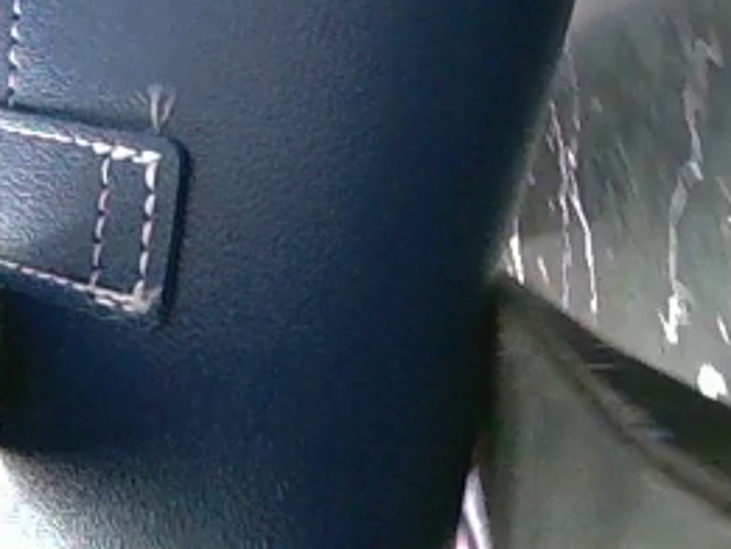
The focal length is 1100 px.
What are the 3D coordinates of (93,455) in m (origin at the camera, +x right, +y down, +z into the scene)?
(-0.031, 0.020, 0.125)

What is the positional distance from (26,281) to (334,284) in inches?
1.46

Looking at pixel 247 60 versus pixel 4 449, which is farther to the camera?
pixel 4 449

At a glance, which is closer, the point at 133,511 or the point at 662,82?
the point at 133,511

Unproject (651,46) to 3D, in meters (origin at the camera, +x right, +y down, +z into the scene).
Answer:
(0.044, -0.036, 0.173)

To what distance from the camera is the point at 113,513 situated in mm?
126

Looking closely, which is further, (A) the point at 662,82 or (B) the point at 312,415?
(A) the point at 662,82

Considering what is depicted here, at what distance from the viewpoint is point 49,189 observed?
121 millimetres

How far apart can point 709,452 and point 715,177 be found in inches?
3.36

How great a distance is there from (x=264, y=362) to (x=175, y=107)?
0.094 ft

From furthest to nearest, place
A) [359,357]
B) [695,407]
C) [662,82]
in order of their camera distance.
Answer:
[662,82] → [359,357] → [695,407]

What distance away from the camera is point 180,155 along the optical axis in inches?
4.49

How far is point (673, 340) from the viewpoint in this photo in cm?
20.3

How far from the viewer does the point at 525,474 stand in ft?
0.39

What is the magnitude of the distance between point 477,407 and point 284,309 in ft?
0.10

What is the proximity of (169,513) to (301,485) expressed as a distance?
1.5 centimetres

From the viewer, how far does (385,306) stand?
119 mm

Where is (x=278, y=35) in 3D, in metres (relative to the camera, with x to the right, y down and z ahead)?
(-0.009, -0.024, 0.110)

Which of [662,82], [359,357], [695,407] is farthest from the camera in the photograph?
[662,82]

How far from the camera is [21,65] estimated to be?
122 millimetres

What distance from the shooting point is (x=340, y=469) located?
0.397 feet

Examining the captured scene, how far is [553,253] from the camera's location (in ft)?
0.87

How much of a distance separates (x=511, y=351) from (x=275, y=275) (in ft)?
0.09
